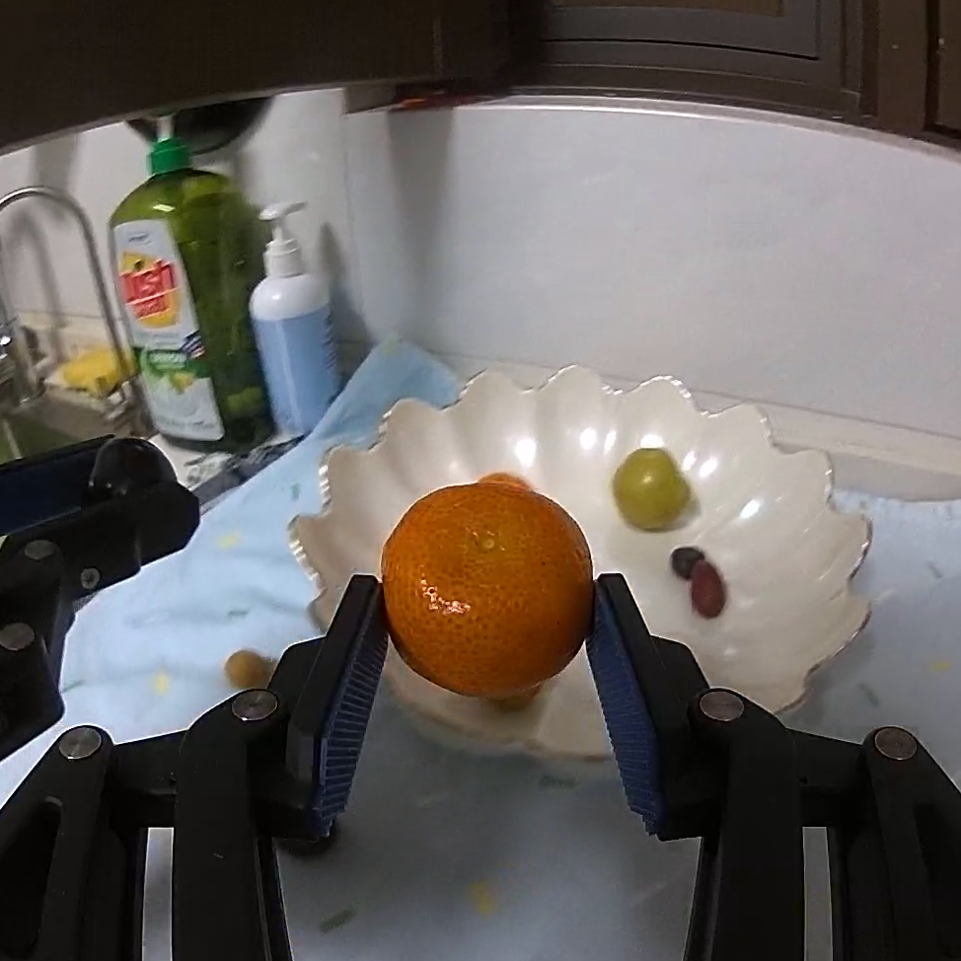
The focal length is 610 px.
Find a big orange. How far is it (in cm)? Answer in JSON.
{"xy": [488, 601], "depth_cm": 10.3}
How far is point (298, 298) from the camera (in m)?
0.418
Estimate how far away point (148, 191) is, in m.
0.372
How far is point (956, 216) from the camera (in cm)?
27.5
